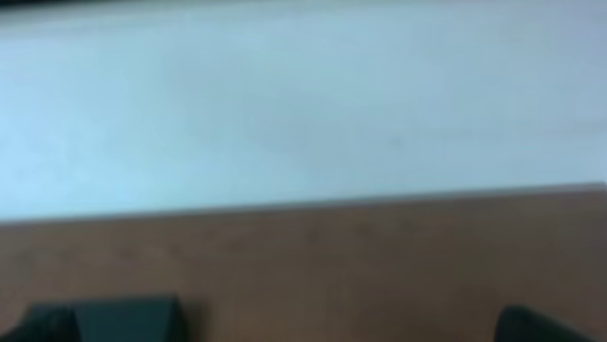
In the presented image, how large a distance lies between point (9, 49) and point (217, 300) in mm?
531

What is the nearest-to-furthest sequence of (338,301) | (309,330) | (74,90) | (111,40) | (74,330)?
(74,330) → (309,330) → (338,301) → (111,40) → (74,90)

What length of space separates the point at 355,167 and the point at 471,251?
0.242 m

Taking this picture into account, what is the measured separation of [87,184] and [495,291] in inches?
29.14

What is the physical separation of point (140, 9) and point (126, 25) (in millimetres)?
34

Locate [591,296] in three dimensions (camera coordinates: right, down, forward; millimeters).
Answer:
(405, 177, 615)

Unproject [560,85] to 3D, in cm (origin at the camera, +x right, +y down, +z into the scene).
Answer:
(41.3, -13.8, 71.2)

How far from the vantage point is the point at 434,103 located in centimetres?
73.0

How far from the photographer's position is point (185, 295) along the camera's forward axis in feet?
2.150

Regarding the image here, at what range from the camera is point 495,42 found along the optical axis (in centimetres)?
67.6

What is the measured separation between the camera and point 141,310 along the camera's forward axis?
20.91 inches

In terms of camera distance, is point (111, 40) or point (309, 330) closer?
point (309, 330)

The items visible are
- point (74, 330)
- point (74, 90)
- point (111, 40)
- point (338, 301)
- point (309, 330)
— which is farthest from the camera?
point (74, 90)

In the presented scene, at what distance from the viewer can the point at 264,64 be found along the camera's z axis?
69.3 cm

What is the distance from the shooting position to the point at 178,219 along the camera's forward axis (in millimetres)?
810

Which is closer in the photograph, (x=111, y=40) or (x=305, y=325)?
(x=305, y=325)

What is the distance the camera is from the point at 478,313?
602 mm

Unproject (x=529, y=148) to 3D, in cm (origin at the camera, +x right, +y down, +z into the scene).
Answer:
(39.8, -3.9, 77.5)

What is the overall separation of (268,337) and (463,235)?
36.8cm

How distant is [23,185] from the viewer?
2.676 ft

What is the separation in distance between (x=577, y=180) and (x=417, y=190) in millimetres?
289

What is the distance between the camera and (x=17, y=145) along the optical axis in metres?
0.770

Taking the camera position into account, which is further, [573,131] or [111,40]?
[573,131]
